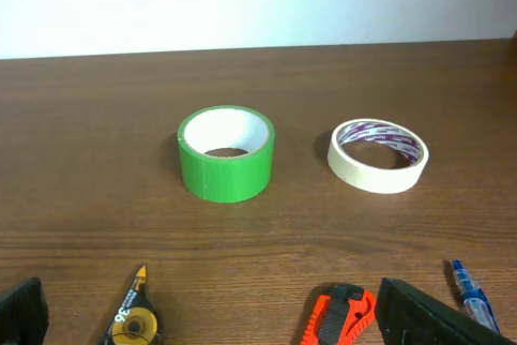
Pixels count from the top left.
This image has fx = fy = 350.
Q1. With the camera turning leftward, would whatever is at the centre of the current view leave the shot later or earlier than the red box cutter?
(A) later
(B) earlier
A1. A

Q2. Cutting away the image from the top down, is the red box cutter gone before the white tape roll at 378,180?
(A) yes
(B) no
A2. B

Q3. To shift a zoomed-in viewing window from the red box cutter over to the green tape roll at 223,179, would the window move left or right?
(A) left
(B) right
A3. A

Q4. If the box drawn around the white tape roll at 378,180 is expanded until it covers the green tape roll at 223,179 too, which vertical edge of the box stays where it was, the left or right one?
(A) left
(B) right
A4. B

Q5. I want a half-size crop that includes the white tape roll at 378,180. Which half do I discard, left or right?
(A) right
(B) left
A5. B

